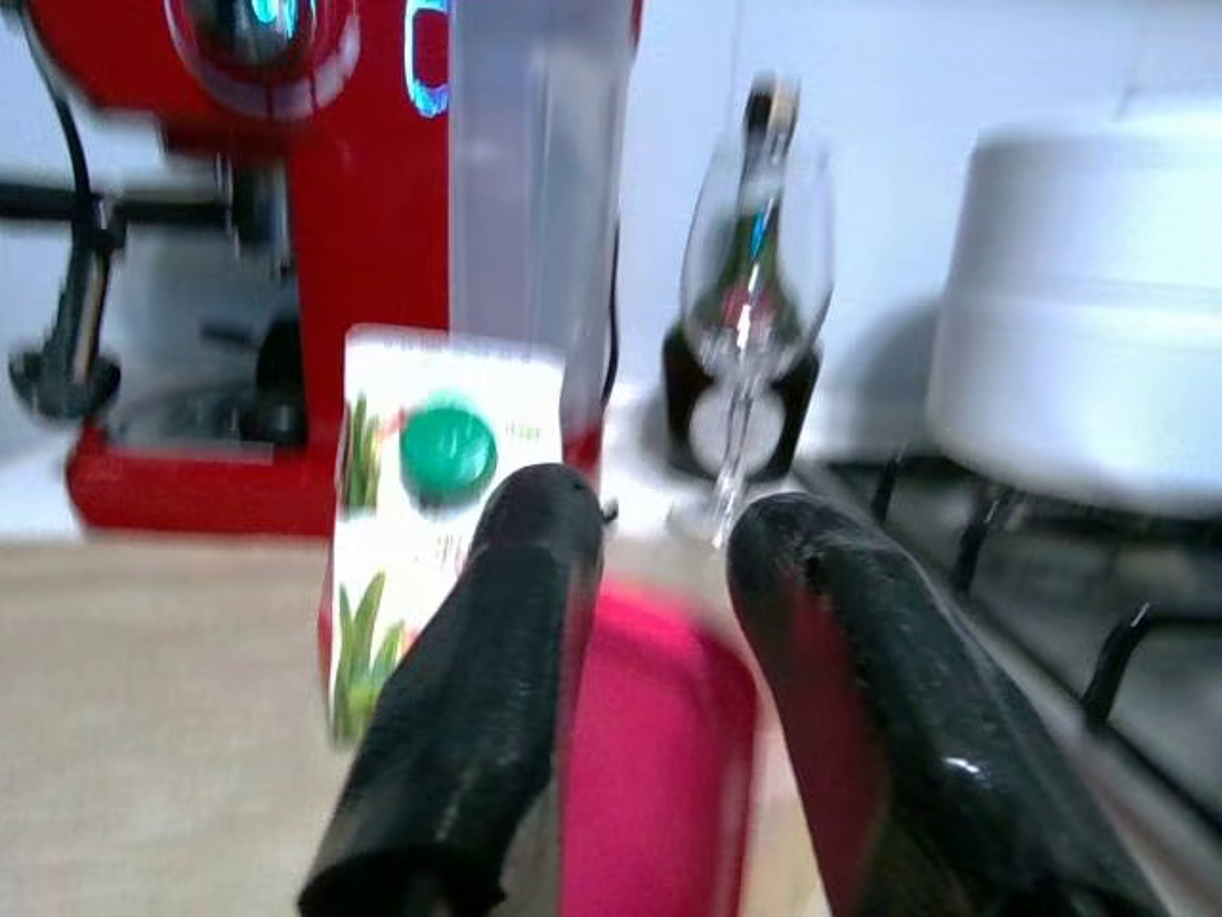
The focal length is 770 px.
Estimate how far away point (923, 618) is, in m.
0.07
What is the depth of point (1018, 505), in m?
0.41
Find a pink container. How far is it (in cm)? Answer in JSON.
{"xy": [663, 744], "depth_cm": 11.9}
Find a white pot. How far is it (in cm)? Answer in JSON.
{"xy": [1075, 381], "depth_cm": 35.4}
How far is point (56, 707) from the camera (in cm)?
23.4
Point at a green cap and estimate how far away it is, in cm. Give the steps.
Pixel: (447, 444)
Edges: (447, 405), (447, 503)
Apparent size = 503 - 405 = 98 px
Physical size ~ 2.8 cm
Depth = focal length * physical size / apparent size = 770 * 2.8 / 98 = 22.0 cm
